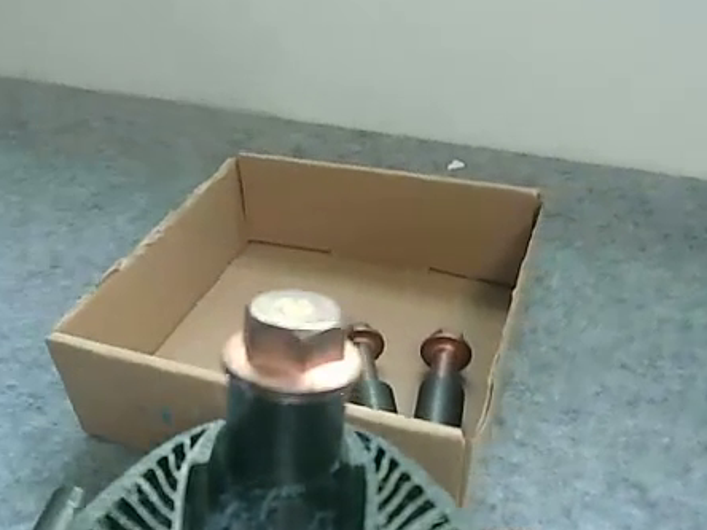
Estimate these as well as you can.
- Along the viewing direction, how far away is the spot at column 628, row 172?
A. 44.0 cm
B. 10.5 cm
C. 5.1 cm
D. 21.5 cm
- A.
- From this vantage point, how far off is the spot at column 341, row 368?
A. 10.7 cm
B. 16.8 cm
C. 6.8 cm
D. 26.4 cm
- A.
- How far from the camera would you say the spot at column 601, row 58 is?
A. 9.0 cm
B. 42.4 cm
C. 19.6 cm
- B.
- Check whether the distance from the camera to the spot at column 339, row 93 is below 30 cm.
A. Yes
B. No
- B.
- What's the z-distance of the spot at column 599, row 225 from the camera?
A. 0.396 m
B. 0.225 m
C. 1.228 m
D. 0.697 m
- A.
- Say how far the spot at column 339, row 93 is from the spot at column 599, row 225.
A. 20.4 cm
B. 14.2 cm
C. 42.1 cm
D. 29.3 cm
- A.
